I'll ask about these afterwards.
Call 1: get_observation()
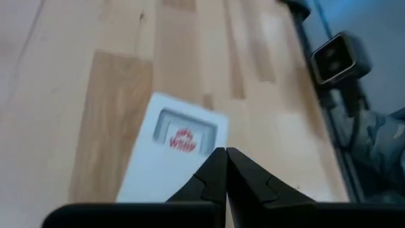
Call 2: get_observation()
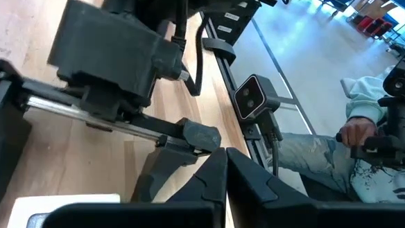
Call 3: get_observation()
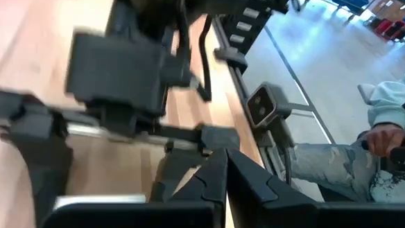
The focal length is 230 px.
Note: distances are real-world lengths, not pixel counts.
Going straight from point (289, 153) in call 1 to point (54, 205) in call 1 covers 18.3 centimeters.
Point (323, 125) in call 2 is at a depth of 206.6 centimeters.
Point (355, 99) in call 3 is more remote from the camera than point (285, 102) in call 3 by 226.4 centimeters.
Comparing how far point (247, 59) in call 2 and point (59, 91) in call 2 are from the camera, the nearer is point (59, 91) in call 2.
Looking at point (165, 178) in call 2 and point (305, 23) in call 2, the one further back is point (305, 23) in call 2.
